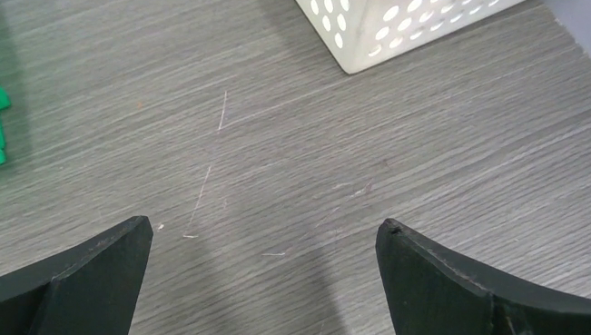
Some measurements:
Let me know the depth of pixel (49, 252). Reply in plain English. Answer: I'd estimate 20.7 centimeters.
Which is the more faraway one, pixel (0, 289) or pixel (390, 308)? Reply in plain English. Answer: It would be pixel (390, 308).
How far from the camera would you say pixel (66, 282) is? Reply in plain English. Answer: About 8.5 centimeters from the camera.
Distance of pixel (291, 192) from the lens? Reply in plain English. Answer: Somewhere near 22.7 centimeters.
